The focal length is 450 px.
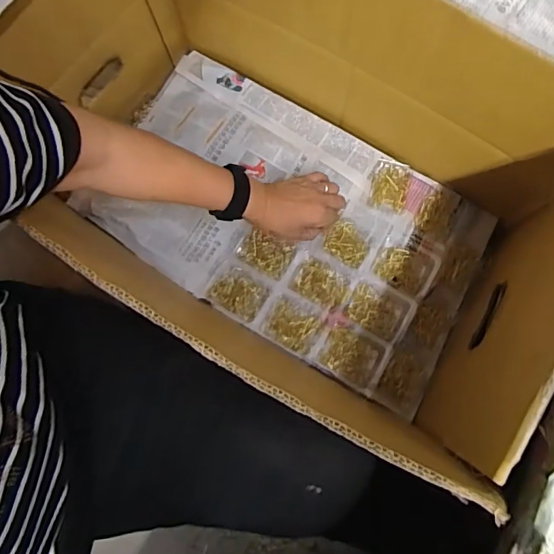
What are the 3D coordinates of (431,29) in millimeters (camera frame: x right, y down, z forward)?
(156, -250, 404)

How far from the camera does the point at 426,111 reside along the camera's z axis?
0.53 metres

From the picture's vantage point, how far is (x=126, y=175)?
41.0 centimetres

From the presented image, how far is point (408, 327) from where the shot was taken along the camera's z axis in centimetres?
61.6

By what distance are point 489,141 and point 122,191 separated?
0.42 metres

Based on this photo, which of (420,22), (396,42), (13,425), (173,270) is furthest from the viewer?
(173,270)

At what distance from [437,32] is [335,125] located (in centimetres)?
27.5

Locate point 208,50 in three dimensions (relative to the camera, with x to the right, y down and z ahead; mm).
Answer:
(-109, -370, 689)

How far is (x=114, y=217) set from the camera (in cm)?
62.4

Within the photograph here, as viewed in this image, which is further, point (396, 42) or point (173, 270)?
point (173, 270)

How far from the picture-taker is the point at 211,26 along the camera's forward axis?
2.026 feet

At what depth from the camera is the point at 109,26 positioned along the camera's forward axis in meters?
0.56

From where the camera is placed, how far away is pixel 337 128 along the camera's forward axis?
0.67 metres

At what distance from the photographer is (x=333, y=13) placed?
47.4 cm

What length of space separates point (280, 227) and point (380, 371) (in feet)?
0.76

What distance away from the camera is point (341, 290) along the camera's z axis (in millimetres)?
626

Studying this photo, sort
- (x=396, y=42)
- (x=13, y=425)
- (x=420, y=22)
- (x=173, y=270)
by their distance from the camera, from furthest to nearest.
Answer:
(x=173, y=270) → (x=396, y=42) → (x=420, y=22) → (x=13, y=425)

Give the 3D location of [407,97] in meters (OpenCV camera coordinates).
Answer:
(0.167, -0.230, 0.528)

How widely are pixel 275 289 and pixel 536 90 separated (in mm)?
396

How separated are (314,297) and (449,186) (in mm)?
262

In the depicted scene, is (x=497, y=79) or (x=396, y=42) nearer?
(x=497, y=79)

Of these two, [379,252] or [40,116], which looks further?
[379,252]

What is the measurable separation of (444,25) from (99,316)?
466 mm
